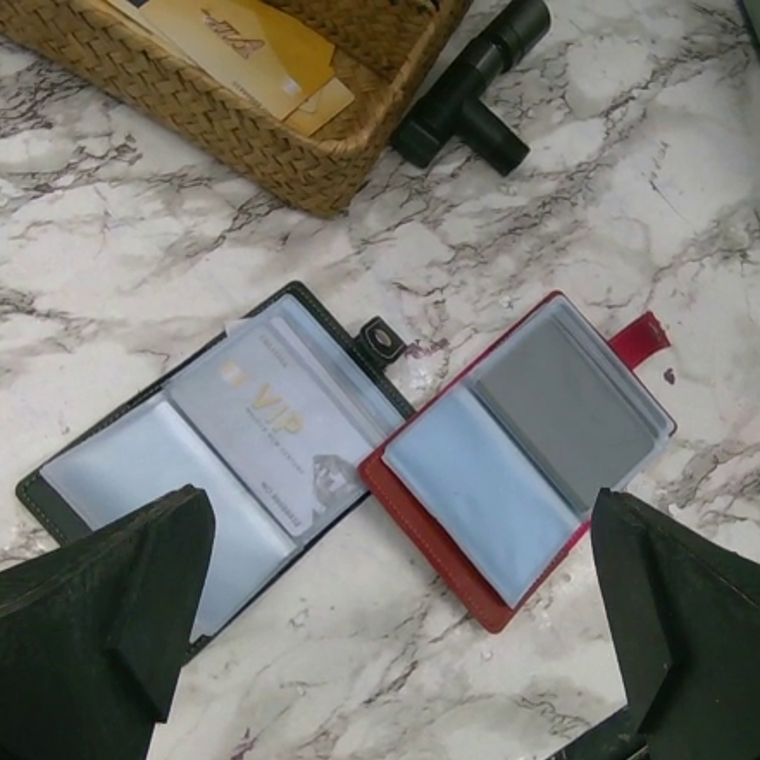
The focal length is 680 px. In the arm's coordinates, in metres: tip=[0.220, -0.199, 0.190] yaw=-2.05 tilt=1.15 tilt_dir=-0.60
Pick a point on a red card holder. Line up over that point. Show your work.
Red card holder: pixel (641, 340)
Going straight down, the gripper lands at: (314, 557)
Error right in the image ≈ 0.168 m
Error up in the image ≈ 0.117 m
Image right, in the arm's axes = (cos(yaw), sin(yaw)) = (cos(-2.05), sin(-2.05)) = (-0.461, -0.887)
Image up, in the arm's axes = (-sin(yaw), cos(yaw)) = (0.887, -0.461)
Move = error right × image right + error up × image up = 0.168 × (-0.461, -0.887) + 0.117 × (0.887, -0.461) = (0.026, -0.203) m
Goal = tip + move = (0.220, -0.199) + (0.026, -0.203) = (0.246, -0.402) m
Length of the move = √(0.026² + (-0.203)²) = 0.205 m
Lined up before the move (within 0.02 m)? 0.205 ≥ 0.02, so no
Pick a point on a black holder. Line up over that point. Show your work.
Black holder: pixel (450, 111)
Going straight down, the gripper lands at: (314, 557)
Error right in the image ≈ 0.058 m
Error up in the image ≈ 0.232 m
Image right, in the arm's axes = (cos(yaw), sin(yaw)) = (cos(-2.05), sin(-2.05)) = (-0.461, -0.887)
Image up, in the arm's axes = (-sin(yaw), cos(yaw)) = (0.887, -0.461)
Move = error right × image right + error up × image up = 0.058 × (-0.461, -0.887) + 0.232 × (0.887, -0.461) = (0.179, -0.158) m
Goal = tip + move = (0.220, -0.199) + (0.179, -0.158) = (0.399, -0.357) m
Length of the move = √(0.179² + (-0.158)²) = 0.239 m
Lined up before the move (within 0.02 m)? 0.239 ≥ 0.02, so no
